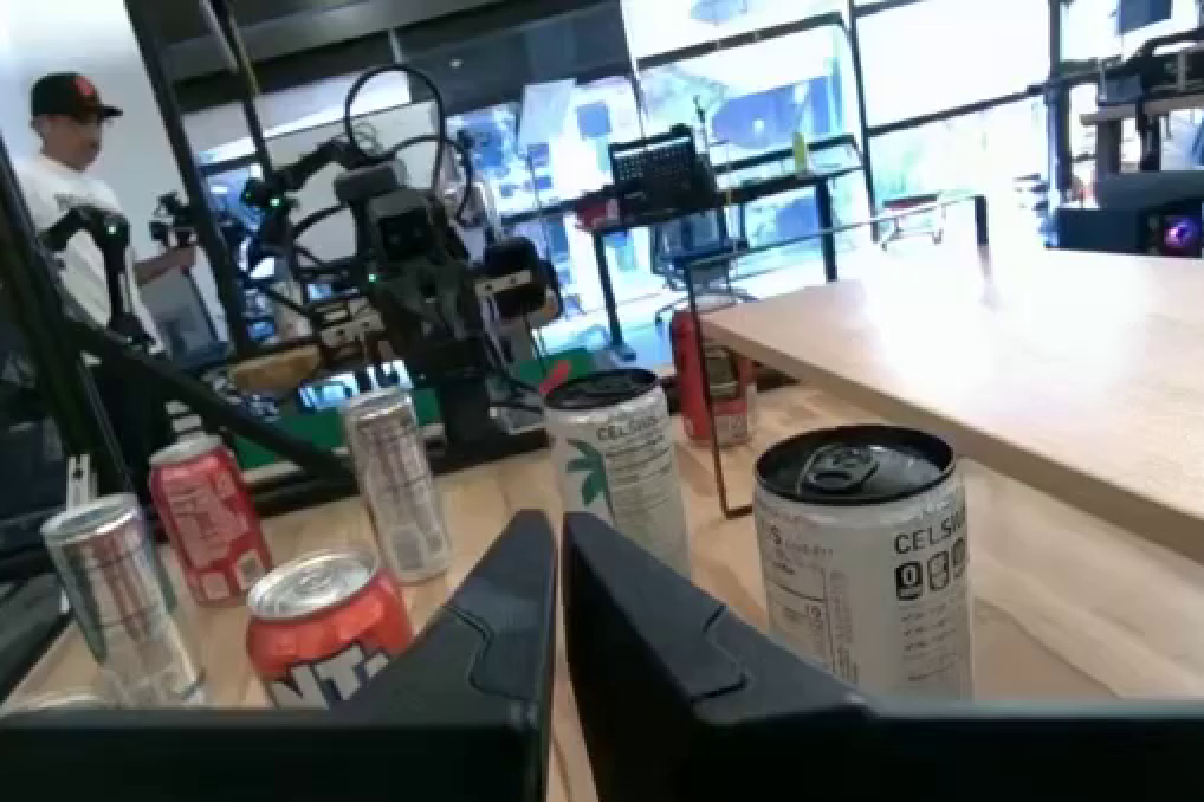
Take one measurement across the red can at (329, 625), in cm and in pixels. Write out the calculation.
Real size ≈ 6.4 cm
Opposite edges: (251, 657), (401, 597)
Size in the image = sqrt((401 - 251)^2 + (657 - 597)^2) = 162 px
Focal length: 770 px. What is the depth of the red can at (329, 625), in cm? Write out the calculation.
Distance = focal length * real size / size in the image = 770 * 6.4 / 162 = 30.4 cm
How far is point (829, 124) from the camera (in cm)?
405.0
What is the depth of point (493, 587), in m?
0.079
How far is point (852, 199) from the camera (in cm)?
412.7
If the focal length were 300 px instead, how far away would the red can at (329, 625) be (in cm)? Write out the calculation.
Distance = focal length * real size / size in the image = 300 * 6.4 / 162 = 11.9 cm
